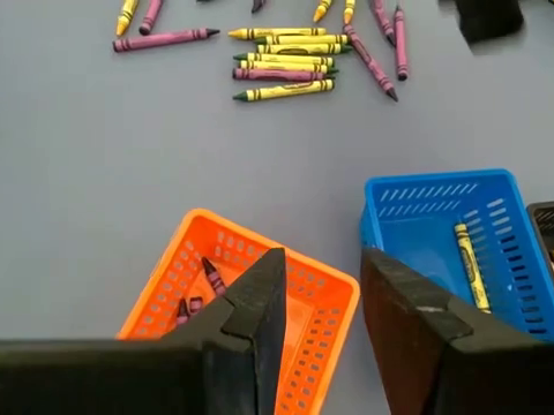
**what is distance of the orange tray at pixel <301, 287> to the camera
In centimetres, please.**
Approximately 25.1 cm.

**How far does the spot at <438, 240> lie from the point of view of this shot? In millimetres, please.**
Roughly 299 mm.

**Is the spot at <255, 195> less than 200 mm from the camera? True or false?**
False.

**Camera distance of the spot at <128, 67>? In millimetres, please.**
Depth: 322 mm.

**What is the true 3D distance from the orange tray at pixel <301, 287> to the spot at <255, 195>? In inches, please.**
Approximately 3.3 in.

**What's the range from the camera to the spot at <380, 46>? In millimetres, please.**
Estimated at 362 mm.

